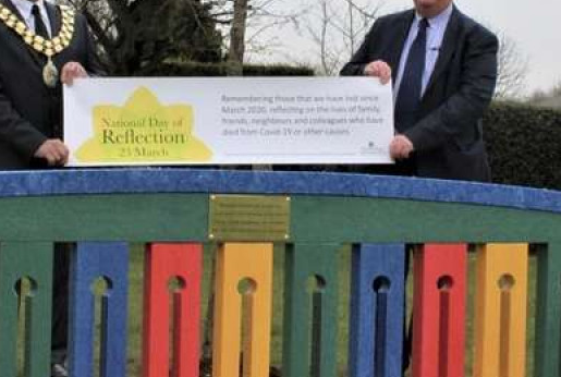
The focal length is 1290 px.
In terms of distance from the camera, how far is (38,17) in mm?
5101

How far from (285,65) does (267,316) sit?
18675 mm

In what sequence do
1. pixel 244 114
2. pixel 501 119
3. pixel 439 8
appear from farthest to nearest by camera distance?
pixel 501 119, pixel 439 8, pixel 244 114

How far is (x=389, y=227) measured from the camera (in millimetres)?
3267

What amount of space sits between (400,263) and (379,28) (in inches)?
67.5

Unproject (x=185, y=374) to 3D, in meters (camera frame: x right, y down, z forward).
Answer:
(-0.23, 0.44, 3.06)

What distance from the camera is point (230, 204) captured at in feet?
10.0

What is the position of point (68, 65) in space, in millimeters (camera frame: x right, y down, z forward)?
(-650, -375, 3955)

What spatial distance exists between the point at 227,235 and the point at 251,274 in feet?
0.44

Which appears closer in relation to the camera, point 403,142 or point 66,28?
point 403,142

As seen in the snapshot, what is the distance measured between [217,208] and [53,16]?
7.72 ft

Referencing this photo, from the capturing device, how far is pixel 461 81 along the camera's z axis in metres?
4.69

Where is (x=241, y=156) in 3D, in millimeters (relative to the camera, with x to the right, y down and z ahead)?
(-115, -94, 3791)

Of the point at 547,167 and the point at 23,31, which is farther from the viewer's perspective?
the point at 547,167

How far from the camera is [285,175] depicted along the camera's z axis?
3.11 meters

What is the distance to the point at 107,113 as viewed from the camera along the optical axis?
12.7 feet

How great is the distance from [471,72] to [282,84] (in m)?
0.93

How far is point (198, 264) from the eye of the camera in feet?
10.1

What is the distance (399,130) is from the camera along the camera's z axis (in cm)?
482

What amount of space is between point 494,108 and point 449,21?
43.4 feet

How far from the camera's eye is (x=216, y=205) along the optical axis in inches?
120

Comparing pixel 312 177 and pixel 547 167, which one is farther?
pixel 547 167

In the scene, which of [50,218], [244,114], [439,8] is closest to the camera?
[50,218]
